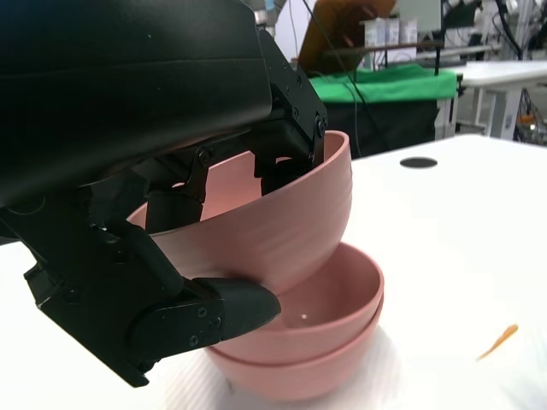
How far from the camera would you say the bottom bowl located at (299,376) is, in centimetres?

17.1 centimetres

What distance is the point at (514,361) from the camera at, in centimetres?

20.5 centimetres

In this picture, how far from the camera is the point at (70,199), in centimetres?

7.3 centimetres

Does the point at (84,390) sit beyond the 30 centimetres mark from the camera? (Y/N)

N

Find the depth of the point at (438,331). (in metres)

0.233 metres

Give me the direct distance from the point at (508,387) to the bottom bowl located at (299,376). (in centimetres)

12.3 centimetres

